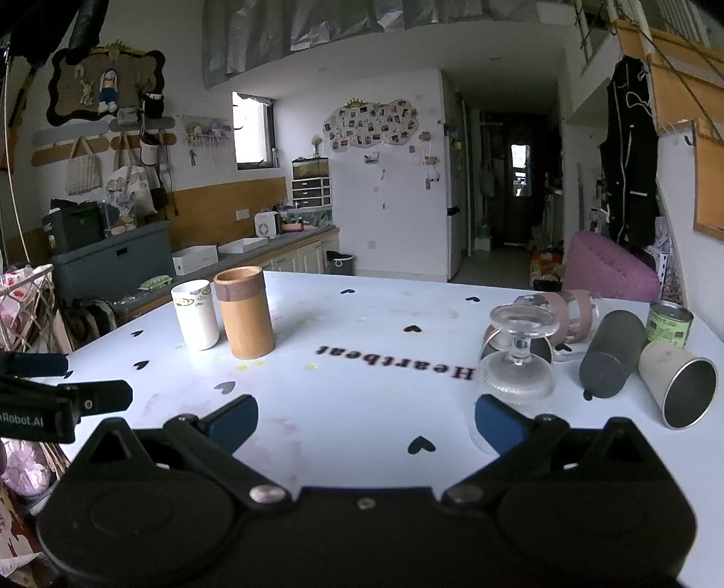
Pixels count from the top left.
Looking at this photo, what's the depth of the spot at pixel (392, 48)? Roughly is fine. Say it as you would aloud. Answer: one hundred eighty-five centimetres
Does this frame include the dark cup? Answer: yes
